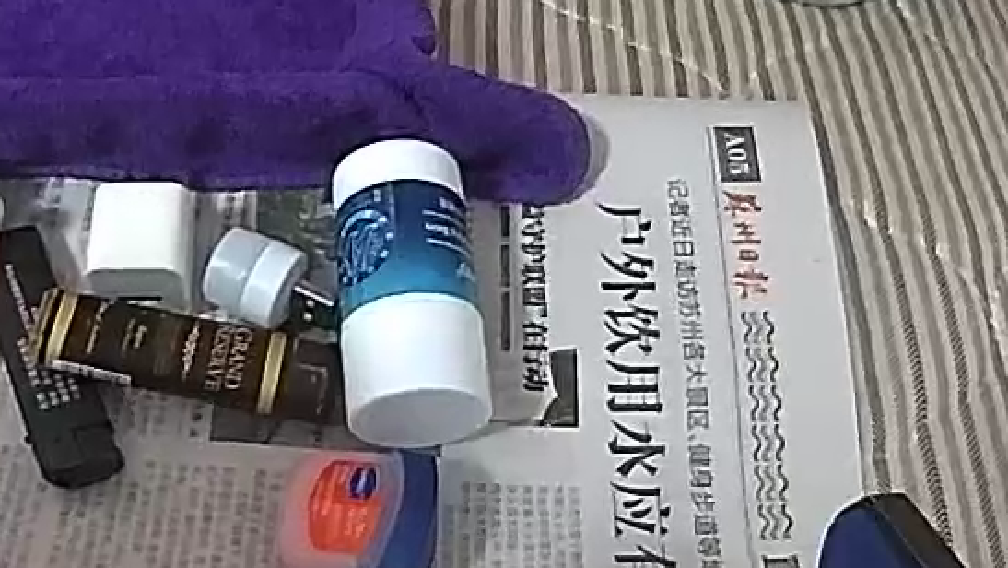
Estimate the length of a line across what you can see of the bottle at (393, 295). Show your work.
Actual span ≈ 3.5 cm
Edge pixels: (338, 299), (478, 291)
Apparent span = √((478 - 338)² + (299 - 291)²) = 140 px
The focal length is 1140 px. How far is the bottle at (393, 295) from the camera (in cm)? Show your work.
Distance from the camera = focal length × actual span / apparent span = 1140 × 3.5 / 140 = 28.5 cm
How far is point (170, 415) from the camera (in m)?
0.291
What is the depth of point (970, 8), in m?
0.395
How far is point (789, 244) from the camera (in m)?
0.313
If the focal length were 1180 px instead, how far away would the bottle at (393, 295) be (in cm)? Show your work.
Distance from the camera = focal length × actual span / apparent span = 1180 × 3.5 / 140 = 29.5 cm
